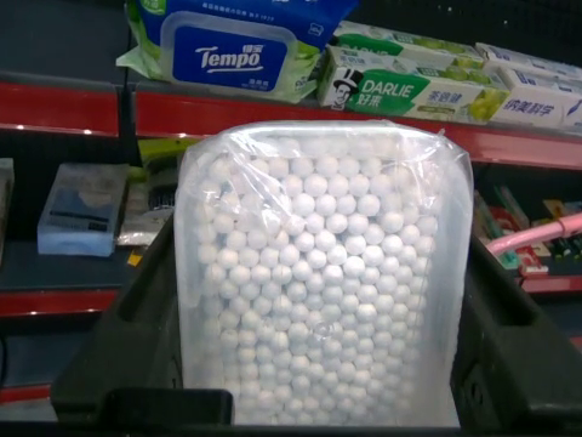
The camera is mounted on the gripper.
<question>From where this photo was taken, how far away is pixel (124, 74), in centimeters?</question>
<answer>37.8 cm</answer>
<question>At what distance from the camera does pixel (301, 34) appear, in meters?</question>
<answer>0.346 m</answer>
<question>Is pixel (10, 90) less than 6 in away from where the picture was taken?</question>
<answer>No</answer>
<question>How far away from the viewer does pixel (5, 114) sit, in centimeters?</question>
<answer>34.8 cm</answer>
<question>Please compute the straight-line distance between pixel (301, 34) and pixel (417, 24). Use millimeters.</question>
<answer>402 mm</answer>
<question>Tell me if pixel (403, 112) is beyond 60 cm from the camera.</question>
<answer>No</answer>
